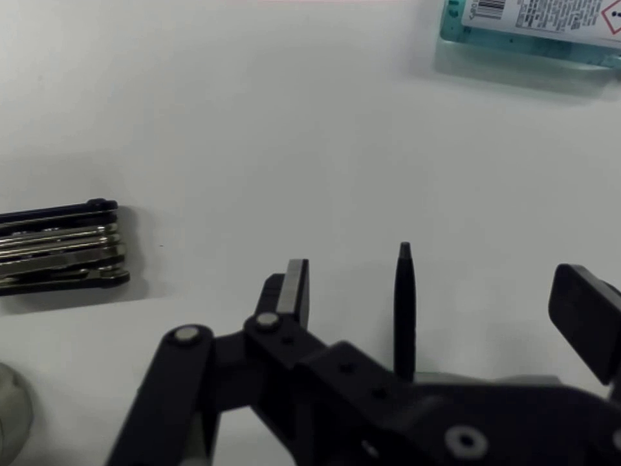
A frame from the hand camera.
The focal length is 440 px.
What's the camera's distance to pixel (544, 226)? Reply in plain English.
I'd estimate 8.4 in.
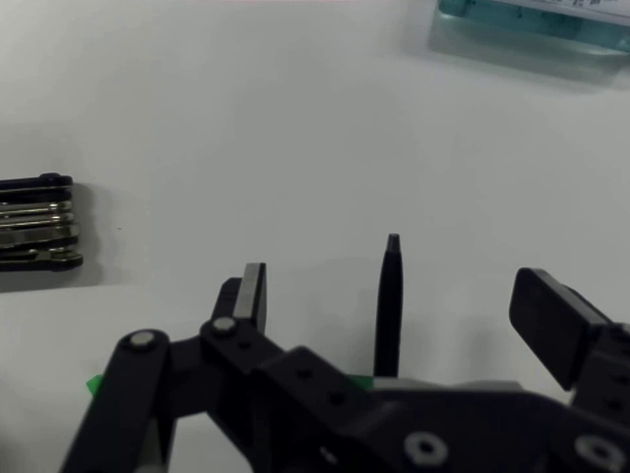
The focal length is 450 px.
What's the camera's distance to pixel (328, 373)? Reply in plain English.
I'd estimate 3.6 in.
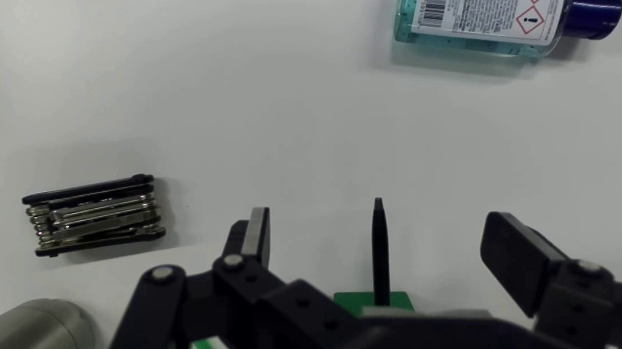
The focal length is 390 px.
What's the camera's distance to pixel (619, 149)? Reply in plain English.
I'd estimate 10.0 in.
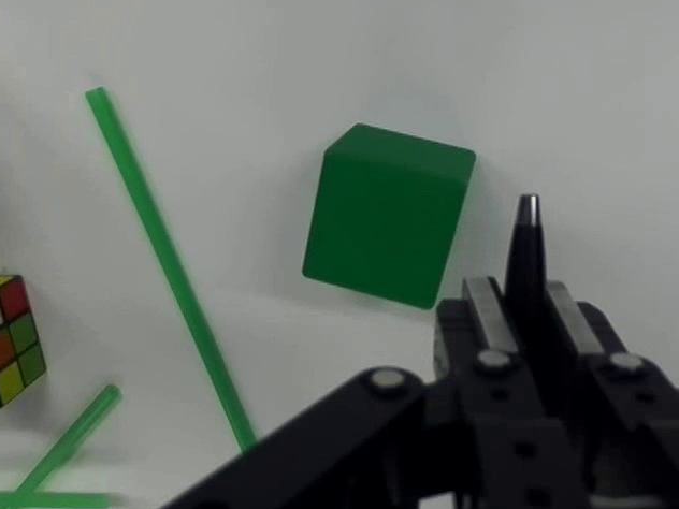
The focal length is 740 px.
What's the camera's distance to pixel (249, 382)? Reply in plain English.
I'd estimate 13.8 in.
